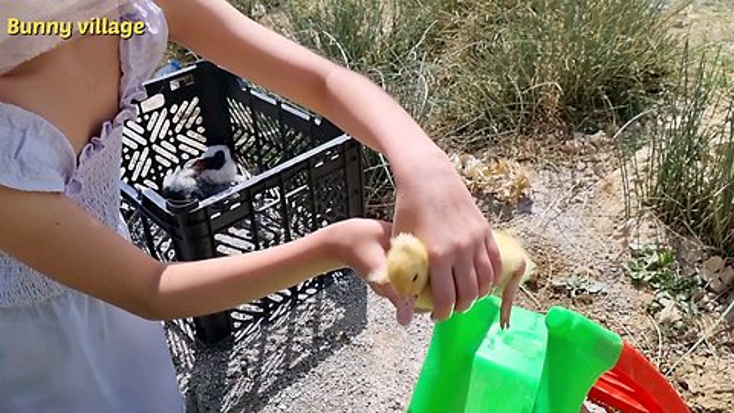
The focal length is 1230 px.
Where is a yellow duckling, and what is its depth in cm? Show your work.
Pixel: (418, 277)
Endpoints: (372, 274), (534, 271)
Span in pixels = sqrt((534 - 372)^2 + (274 - 271)^2) = 162 px
Physical span ≈ 14.0 cm
Distance from the camera = focal length * physical span / span in pixels = 1230 * 14.0 / 162 = 106.3 cm
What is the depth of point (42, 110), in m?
1.204
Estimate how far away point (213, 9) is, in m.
1.355
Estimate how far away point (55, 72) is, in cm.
122.7
